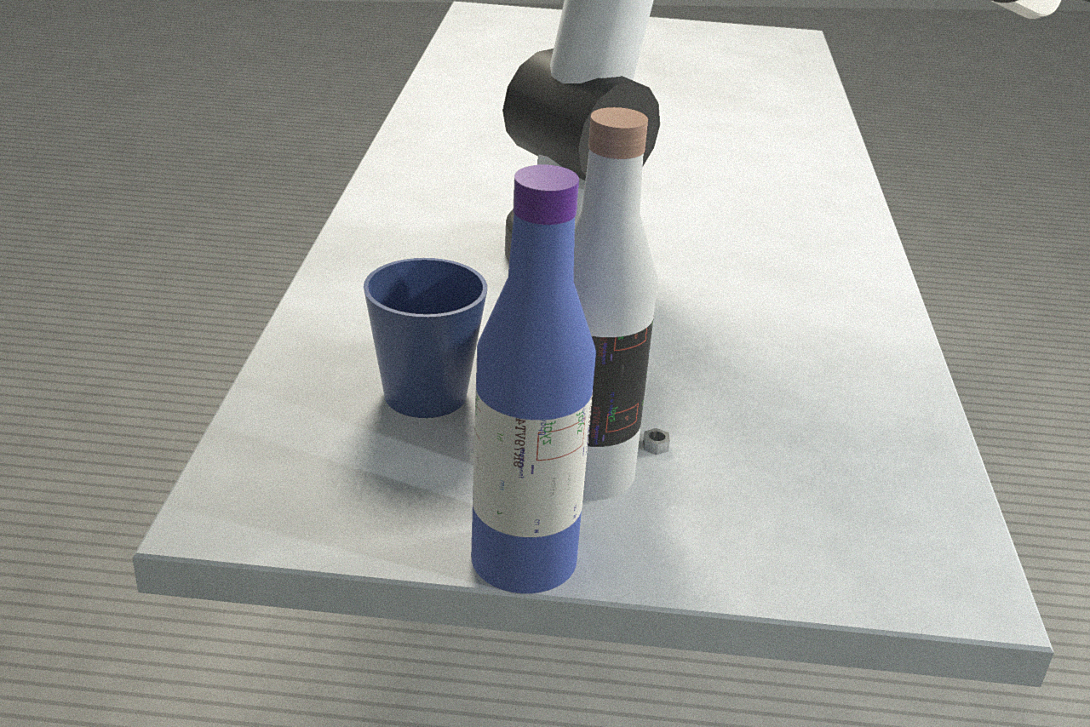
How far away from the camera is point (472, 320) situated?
0.752 meters

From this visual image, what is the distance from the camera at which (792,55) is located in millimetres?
1501

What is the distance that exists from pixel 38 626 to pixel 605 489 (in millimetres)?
1067

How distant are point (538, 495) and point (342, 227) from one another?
47.5 cm

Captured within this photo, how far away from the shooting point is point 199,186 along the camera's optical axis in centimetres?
264.6

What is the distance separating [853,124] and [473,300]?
0.678m

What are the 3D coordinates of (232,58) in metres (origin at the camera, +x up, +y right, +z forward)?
(0.869, -0.891, 3.395)

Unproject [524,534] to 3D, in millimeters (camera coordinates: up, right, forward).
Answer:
(-90, -11, 626)

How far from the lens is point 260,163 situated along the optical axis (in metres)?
2.776

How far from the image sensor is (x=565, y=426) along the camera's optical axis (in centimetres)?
59.5

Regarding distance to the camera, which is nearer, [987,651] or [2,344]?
[987,651]

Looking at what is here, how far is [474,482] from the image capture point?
635mm

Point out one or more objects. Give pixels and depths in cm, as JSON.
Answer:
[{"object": "nut", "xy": [656, 441], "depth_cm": 76.2}, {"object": "bottle", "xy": [615, 295], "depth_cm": 64.7}]

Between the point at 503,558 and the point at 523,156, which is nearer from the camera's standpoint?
the point at 503,558

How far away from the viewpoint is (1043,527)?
1784mm

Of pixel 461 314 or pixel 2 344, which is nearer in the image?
pixel 461 314

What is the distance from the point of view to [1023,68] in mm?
3724

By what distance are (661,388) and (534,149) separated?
22.9cm
